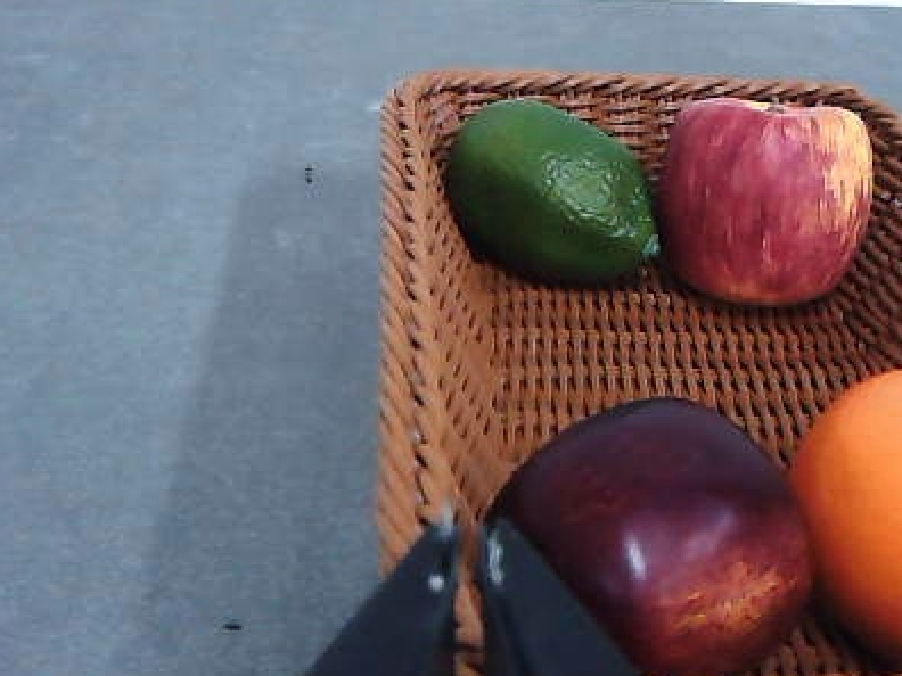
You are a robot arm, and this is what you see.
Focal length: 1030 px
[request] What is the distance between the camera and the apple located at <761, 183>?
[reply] 330 millimetres
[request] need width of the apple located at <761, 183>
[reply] 69 millimetres
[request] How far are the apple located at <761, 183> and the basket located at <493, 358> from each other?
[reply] 102 millimetres
